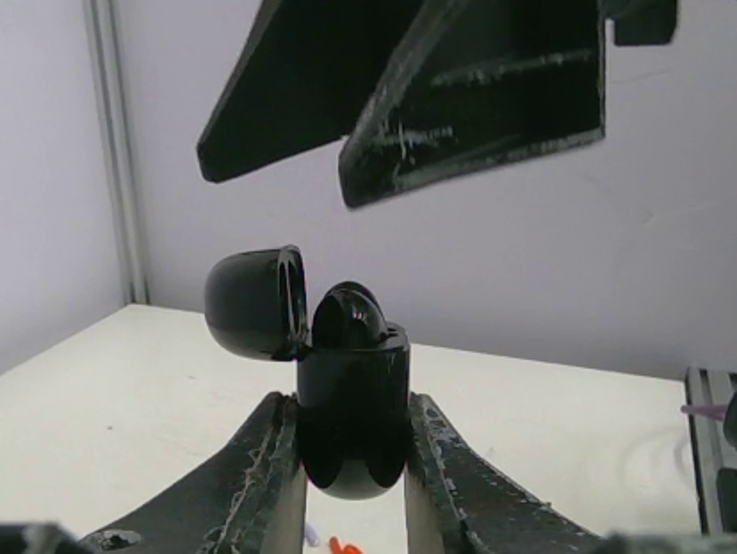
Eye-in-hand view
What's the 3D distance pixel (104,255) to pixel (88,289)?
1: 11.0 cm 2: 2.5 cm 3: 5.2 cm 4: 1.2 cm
3
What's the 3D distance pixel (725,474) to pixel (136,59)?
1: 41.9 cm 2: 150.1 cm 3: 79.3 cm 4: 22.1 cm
3
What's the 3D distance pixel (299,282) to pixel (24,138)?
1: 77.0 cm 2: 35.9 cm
1
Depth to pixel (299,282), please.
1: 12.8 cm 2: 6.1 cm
1
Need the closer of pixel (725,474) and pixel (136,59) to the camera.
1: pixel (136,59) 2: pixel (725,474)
2
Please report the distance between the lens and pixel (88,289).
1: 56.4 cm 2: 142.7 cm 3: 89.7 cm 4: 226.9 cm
3
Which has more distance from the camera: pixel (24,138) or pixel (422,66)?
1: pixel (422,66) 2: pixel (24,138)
2
